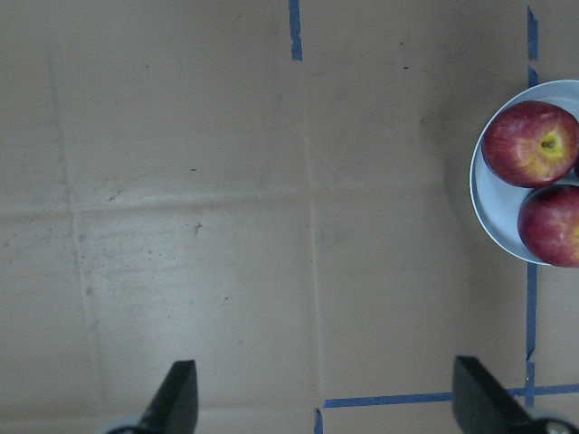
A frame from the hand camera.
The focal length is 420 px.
- Measured only along the gripper's pointing direction, how far away from the fingertips is the plate near (498, 201)?
- Roughly 27.5 centimetres.
- Which side would I find the plate near (498, 201) on relative to my fingers, left or right?
- Right.
